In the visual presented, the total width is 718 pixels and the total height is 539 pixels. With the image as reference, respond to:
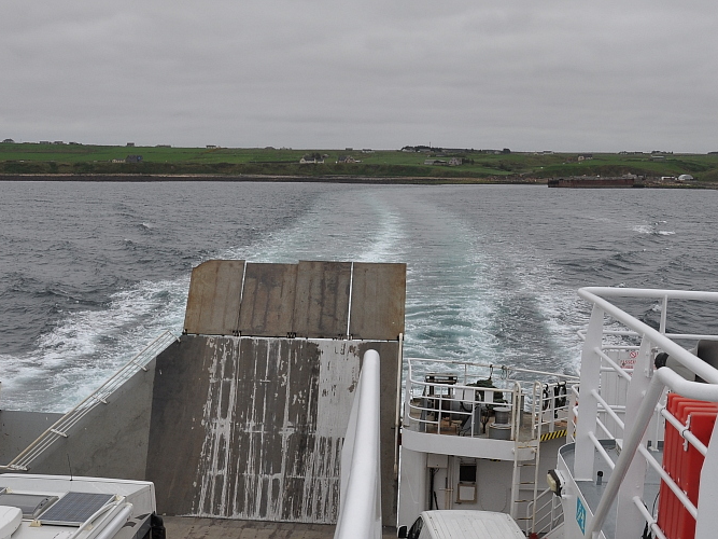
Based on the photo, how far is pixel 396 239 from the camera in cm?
3903

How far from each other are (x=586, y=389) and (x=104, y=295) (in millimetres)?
28333

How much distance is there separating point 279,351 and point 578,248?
3635 centimetres

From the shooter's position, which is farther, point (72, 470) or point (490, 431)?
point (72, 470)

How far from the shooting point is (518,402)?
9.25m

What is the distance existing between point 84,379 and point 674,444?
57.2 feet

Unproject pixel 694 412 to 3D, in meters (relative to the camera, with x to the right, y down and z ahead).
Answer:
(1.23, 0.53, 3.21)

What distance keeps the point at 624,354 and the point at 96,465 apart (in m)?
8.80

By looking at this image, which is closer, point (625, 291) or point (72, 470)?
point (625, 291)

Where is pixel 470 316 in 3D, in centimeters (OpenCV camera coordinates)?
(305, 128, 2359)

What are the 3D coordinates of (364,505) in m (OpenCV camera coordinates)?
(0.01, 0.47, 1.72)

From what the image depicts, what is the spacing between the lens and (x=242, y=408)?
40.7 ft

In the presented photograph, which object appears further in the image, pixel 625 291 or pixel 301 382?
pixel 301 382

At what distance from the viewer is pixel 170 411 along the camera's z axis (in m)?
12.4

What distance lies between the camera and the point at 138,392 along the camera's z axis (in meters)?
12.4

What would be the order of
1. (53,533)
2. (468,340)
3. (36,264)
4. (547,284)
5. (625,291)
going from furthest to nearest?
(36,264)
(547,284)
(468,340)
(53,533)
(625,291)

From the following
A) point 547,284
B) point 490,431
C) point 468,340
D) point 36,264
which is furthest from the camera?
point 36,264

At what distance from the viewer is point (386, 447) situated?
11.6 metres

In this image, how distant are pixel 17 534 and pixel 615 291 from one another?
18.8 feet

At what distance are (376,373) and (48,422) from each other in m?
11.0

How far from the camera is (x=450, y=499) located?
33.3 feet

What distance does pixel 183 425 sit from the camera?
483 inches

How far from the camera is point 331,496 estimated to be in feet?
37.6
